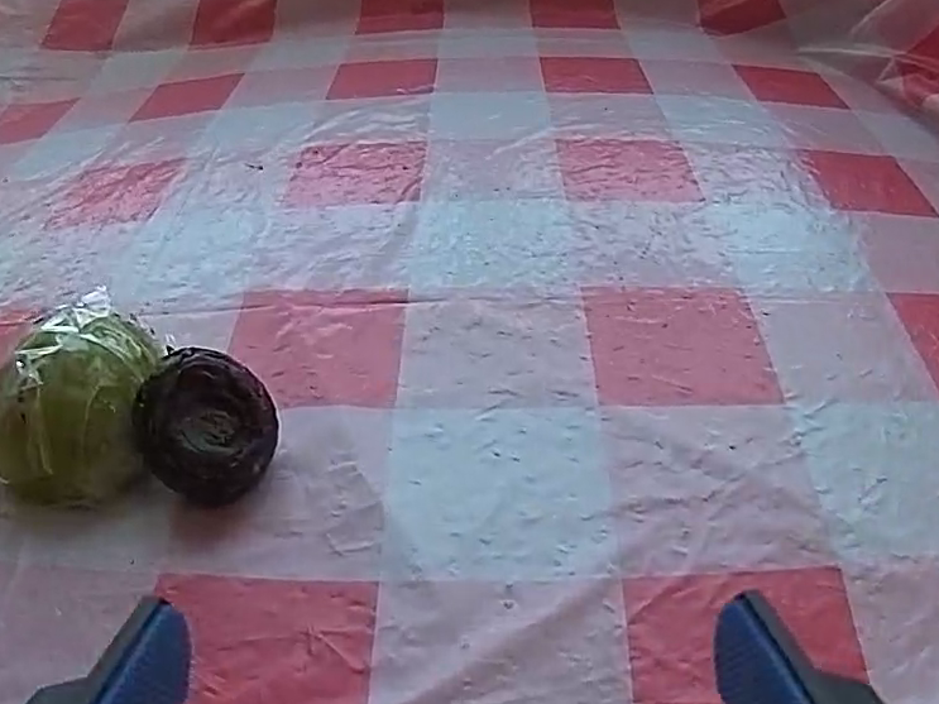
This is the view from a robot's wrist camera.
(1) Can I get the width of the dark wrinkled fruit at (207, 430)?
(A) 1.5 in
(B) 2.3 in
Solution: A
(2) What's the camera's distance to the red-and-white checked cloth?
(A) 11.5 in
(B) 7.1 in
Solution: A
